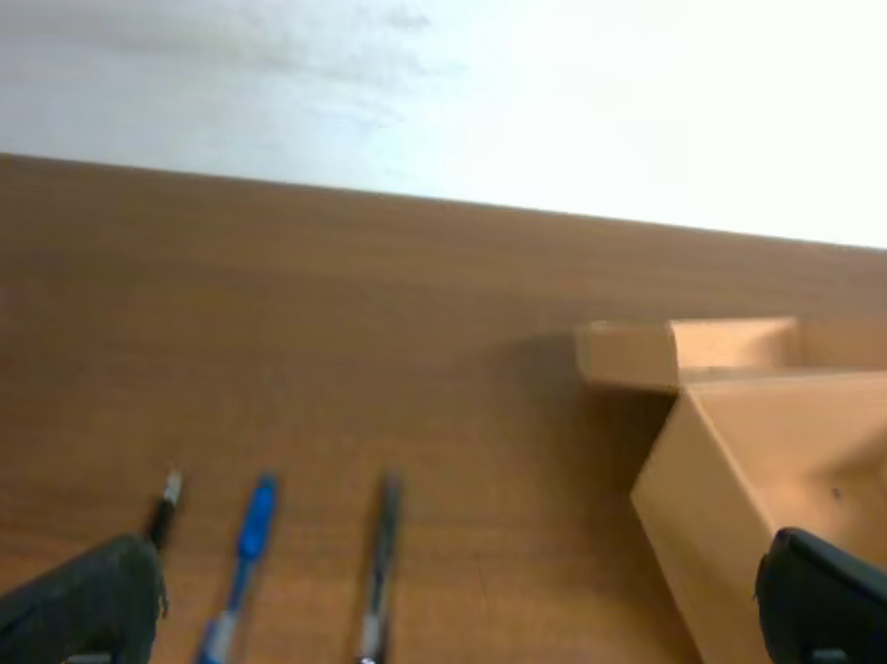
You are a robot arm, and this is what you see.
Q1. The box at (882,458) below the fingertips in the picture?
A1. no

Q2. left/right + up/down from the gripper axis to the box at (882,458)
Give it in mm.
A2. right by 284; down by 185

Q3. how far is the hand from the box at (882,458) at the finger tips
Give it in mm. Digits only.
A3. 437

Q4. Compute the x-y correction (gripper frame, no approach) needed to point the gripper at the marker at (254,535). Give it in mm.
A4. left by 117; down by 169

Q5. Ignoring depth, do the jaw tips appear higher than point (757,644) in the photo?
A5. yes

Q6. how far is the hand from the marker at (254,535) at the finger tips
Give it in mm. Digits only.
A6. 277

